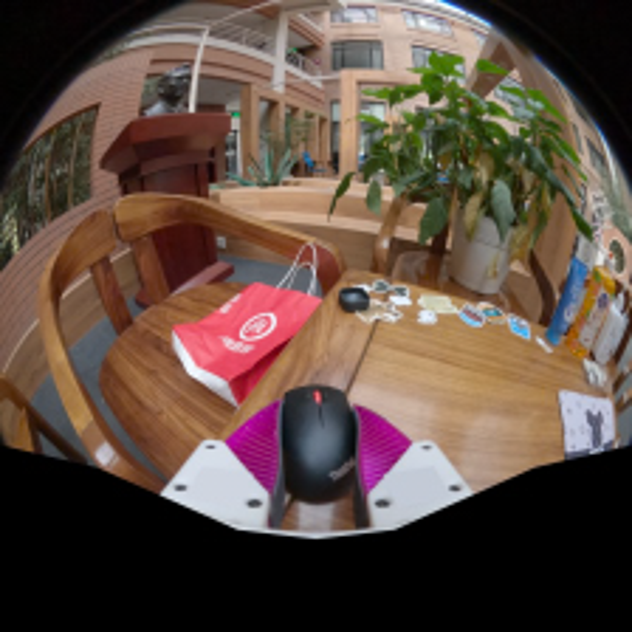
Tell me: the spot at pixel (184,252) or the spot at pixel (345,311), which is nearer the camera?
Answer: The spot at pixel (345,311) is closer to the camera.
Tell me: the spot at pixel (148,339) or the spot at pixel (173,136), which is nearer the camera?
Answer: The spot at pixel (148,339) is closer to the camera.
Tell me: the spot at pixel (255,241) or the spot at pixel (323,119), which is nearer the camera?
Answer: The spot at pixel (255,241) is closer to the camera.
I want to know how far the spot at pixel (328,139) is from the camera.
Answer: Depth: 590.4 cm.
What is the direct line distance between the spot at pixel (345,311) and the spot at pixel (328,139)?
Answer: That's roughly 759.2 cm.
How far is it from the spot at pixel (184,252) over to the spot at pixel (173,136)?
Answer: Around 70.9 cm.
